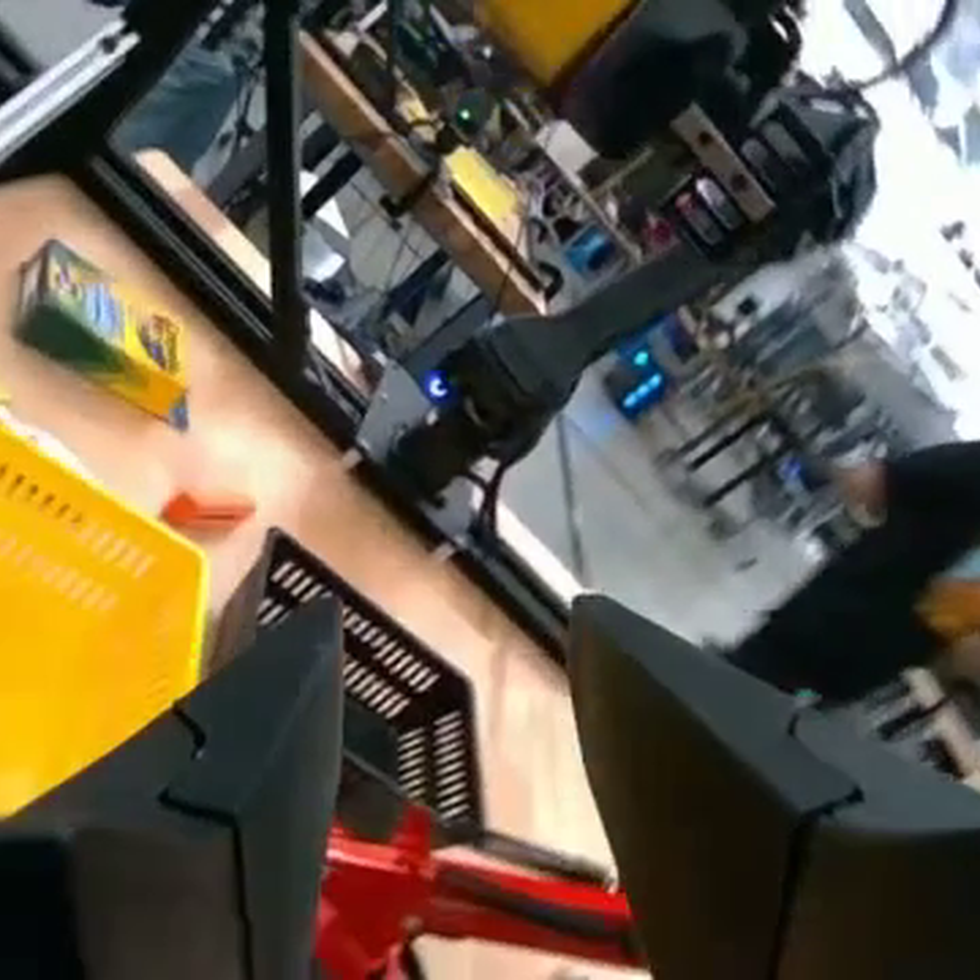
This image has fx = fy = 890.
> If something struck the yellow tray located at (x=25, y=643) on its right as seen in the photo, would the yellow tray located at (x=25, y=643) move toward the middle or the edge of the frame?
The edge
> Rotating the image by a half turn, which half holds the yellow-and-green crayon box located at (x=93, y=325), left or right?
Right
